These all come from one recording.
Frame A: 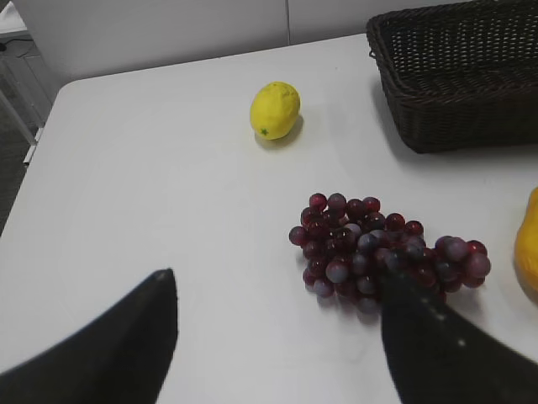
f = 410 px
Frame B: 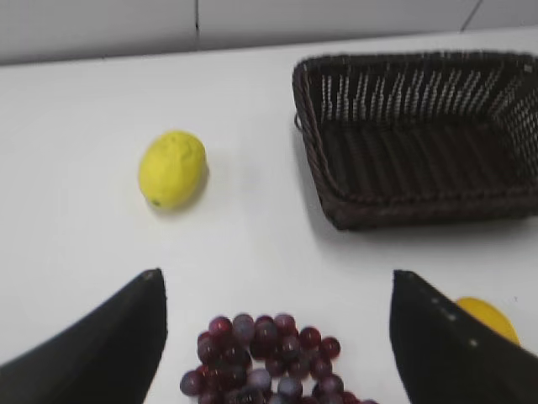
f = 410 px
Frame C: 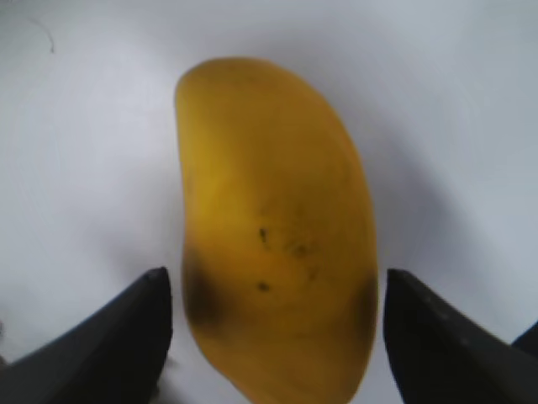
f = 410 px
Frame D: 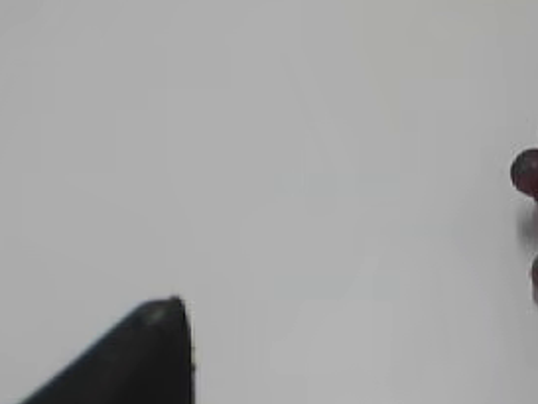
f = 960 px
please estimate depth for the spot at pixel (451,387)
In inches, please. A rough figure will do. Depth: 14 inches.
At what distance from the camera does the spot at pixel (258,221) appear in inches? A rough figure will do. Depth: 16 inches.
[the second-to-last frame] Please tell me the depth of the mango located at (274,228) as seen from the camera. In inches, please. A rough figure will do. The mango located at (274,228) sits about 4 inches away.
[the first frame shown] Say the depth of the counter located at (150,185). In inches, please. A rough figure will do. I'd say 20 inches.
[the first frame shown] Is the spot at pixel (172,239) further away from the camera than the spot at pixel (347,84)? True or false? False.
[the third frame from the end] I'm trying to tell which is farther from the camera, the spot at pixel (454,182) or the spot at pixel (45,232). The spot at pixel (454,182) is deeper.
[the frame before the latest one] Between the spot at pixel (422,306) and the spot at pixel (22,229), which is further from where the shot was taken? I'd go with the spot at pixel (22,229).
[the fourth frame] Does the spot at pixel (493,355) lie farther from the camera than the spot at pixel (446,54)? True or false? False.
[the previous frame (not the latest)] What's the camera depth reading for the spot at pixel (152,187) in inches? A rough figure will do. Around 5 inches.
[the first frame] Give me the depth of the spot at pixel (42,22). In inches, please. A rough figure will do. About 24 inches.
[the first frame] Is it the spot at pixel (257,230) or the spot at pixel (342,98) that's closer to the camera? The spot at pixel (257,230) is closest.
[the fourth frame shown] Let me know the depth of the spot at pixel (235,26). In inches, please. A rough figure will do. Close to 19 inches.
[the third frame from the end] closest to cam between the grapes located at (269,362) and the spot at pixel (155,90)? Looks like the grapes located at (269,362).
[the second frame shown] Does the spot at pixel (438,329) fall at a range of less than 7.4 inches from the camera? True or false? True.
